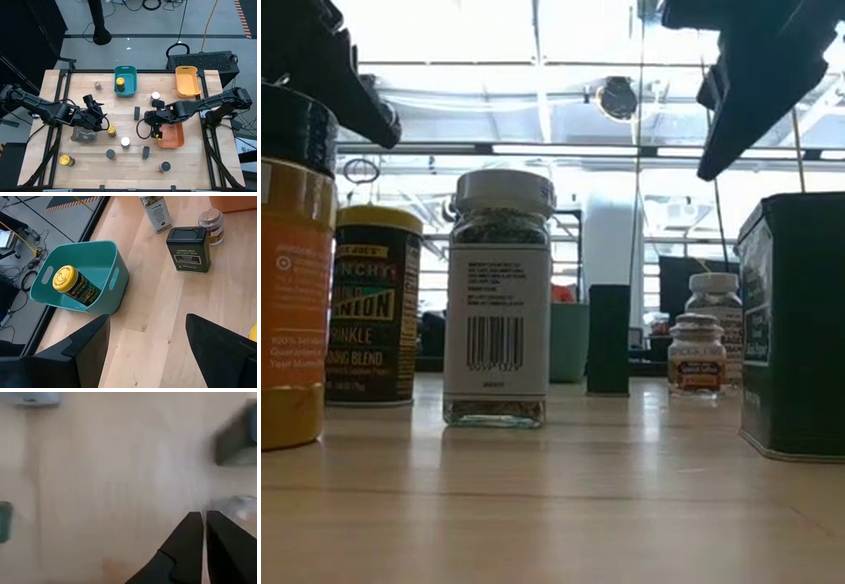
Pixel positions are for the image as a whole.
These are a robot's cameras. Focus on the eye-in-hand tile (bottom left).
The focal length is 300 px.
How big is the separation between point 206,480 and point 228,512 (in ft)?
0.192

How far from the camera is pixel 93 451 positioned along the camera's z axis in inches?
10.14

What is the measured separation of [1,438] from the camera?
0.260m

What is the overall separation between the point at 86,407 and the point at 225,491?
13.9 centimetres

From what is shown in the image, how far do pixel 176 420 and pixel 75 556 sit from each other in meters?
0.141

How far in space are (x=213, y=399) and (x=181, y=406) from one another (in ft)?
0.098

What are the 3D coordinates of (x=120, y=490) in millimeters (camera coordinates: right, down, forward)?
(-6, 2, 254)

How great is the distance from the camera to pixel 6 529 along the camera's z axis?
24.8 cm

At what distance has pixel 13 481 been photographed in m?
0.257

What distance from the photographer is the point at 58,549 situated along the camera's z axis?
9.90 inches

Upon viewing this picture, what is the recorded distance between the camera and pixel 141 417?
0.259 m

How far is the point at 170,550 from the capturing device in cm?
7.3

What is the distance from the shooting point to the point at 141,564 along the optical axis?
24.9cm

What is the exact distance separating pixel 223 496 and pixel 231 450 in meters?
0.053

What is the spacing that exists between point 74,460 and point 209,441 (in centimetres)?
11.5

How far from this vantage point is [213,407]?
0.849 feet

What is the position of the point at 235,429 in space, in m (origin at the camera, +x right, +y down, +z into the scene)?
(0.073, -0.040, 0.196)

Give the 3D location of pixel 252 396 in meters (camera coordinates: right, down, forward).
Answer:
(0.114, -0.084, 0.259)
